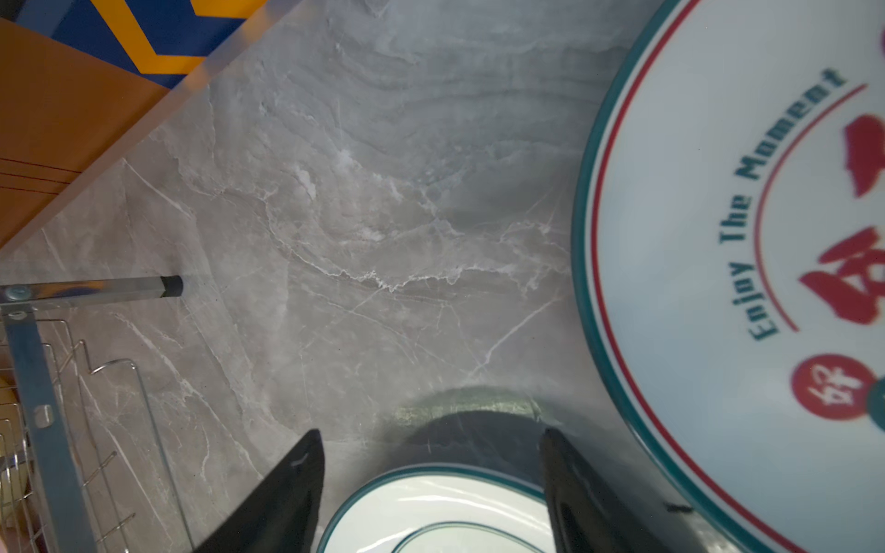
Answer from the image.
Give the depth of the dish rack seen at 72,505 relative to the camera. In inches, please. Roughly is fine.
6 inches
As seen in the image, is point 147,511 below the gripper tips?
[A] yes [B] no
A
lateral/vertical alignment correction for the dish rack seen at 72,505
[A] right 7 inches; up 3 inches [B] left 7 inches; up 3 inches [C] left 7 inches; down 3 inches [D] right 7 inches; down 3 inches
C
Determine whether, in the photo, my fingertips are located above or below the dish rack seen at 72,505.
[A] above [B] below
A
